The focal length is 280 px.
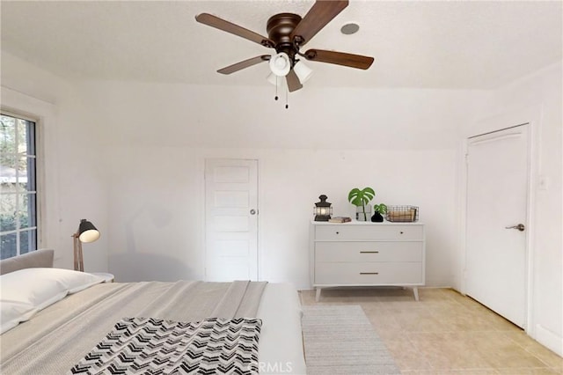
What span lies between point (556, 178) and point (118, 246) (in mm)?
4640

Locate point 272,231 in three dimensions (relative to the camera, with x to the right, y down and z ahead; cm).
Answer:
(-12, 58, 368)

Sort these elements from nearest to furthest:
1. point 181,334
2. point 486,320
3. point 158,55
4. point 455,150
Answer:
point 181,334 → point 158,55 → point 486,320 → point 455,150

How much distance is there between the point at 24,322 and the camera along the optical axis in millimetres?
1447

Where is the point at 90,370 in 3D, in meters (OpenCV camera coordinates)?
(-0.73, 0.70, 1.07)

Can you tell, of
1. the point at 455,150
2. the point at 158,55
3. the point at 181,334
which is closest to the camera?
the point at 181,334

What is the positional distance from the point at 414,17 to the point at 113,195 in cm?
370

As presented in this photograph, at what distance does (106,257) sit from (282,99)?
297cm

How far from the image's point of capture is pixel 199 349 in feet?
3.95

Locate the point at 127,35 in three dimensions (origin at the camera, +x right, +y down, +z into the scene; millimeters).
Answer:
(-1067, -1055, 1942)

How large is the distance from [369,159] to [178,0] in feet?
9.27

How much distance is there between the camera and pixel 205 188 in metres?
3.64

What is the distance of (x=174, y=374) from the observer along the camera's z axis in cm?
106

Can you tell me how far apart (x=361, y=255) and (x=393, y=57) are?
2.08 m

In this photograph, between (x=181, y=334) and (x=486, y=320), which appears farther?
(x=486, y=320)

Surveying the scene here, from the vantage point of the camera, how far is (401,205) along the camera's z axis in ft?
12.1

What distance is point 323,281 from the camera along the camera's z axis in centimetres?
322

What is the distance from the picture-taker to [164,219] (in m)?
3.64

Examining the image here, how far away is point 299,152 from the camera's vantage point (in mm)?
3656

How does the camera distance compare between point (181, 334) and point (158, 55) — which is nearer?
point (181, 334)

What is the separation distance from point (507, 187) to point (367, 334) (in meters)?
1.99

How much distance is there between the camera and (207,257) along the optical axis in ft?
12.0

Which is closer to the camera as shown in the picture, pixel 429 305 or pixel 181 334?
pixel 181 334
